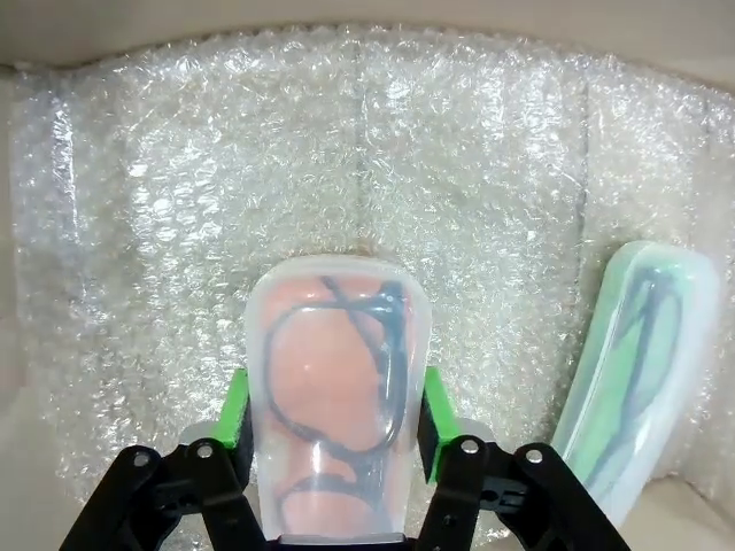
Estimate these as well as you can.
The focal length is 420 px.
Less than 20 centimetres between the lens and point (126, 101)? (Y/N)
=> Y
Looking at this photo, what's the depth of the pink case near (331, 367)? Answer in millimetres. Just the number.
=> 129
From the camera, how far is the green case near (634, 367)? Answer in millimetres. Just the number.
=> 140
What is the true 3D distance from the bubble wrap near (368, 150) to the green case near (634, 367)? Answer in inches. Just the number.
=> 5.2
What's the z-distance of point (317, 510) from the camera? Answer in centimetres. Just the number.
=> 13.2
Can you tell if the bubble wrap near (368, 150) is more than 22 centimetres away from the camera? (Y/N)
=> N
